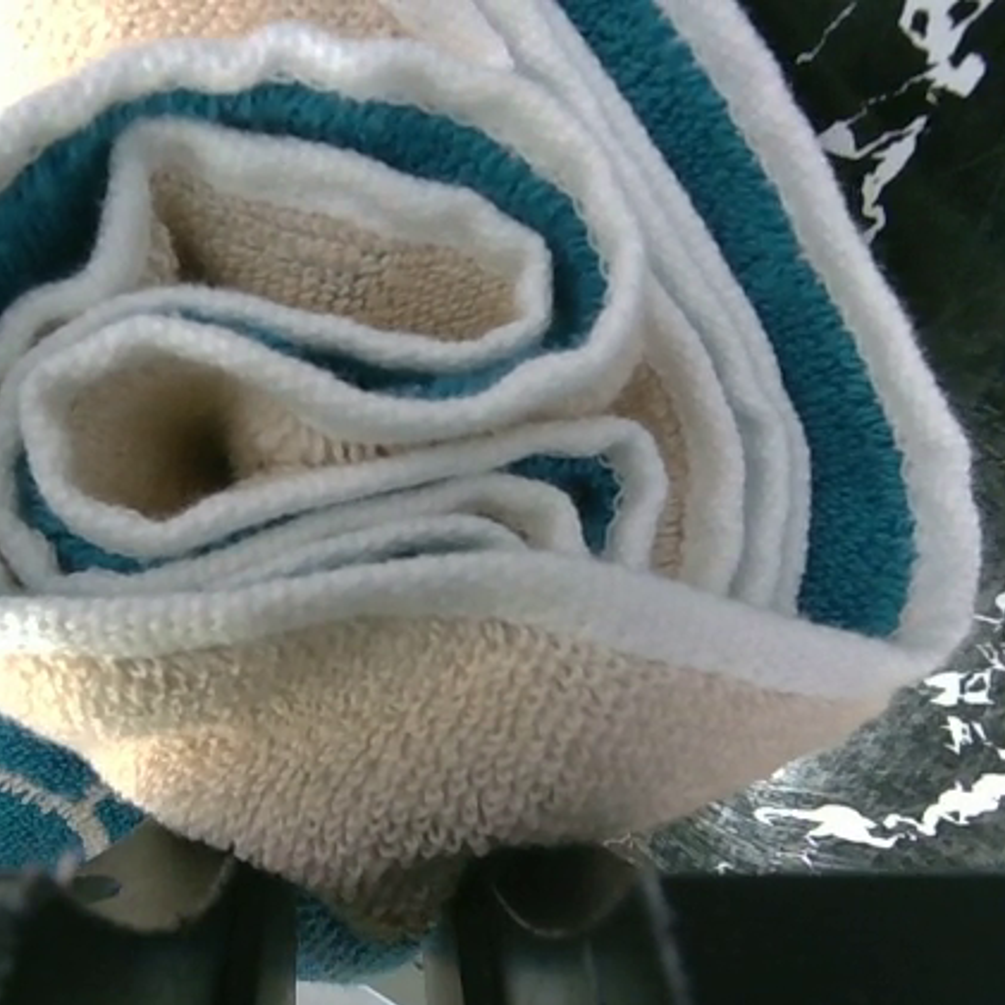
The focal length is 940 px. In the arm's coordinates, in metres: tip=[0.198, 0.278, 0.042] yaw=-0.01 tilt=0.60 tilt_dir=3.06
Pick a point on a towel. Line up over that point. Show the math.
Towel: pixel (397, 430)
Going straight down, the gripper lands at: (470, 572)
Error right in the picture ≈ 0.020 m, after correcting for the viewing angle (in raw pixels, the point is left of the landing spot)
Error up in the picture ≈ 0.078 m
Picture right, in the arm's axes = (cos(yaw), sin(yaw)) = (cos(-0.01), sin(-0.01)) = (1.000, -0.010)
Picture up, in the arm's axes = (-sin(yaw), cos(yaw)) = (0.010, 1.000)
Move = error right × picture right + error up × picture up = 0.020 × (1.000, -0.010) + 0.078 × (0.010, 1.000) = (0.021, 0.078) m
New position = tip + move = (0.198, 0.278) + (0.021, 0.078) = (0.219, 0.356) m
Length of the move = √(0.021² + 0.078²) = 0.081 m
Lined up already (within 0.02 m)? 0.081 ≥ 0.02, so no
